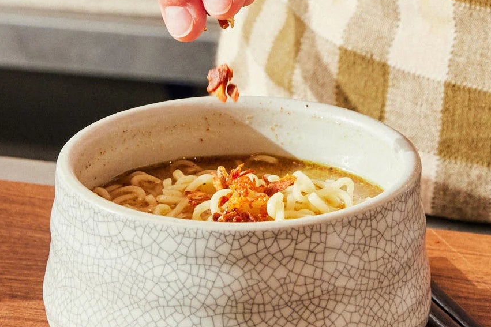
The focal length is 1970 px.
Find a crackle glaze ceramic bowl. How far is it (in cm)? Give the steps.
Pixel: (236, 272)
Edges: (47, 266), (427, 259)
Size in pixels = √((427 − 47)² + (266 − 259)²) = 380 px
Physical size ≈ 11.4 cm
Depth = focal length × physical size / size in pixels = 1970 × 11.4 / 380 = 59.1 cm
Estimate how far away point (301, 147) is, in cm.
67.3
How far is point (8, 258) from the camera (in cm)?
70.4
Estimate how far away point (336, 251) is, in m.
0.584
